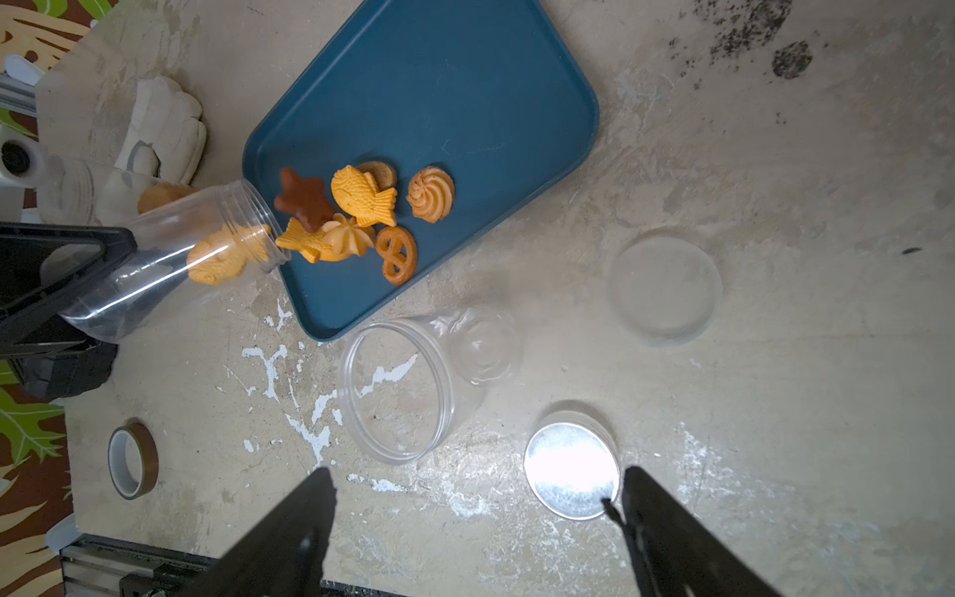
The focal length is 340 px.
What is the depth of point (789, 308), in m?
0.20
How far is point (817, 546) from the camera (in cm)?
19.2
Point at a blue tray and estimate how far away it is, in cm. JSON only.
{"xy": [465, 76], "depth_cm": 26.4}
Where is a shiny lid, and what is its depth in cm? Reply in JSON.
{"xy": [570, 467], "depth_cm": 23.3}
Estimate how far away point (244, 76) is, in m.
0.37
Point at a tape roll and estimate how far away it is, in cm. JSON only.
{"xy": [131, 459], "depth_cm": 46.7}
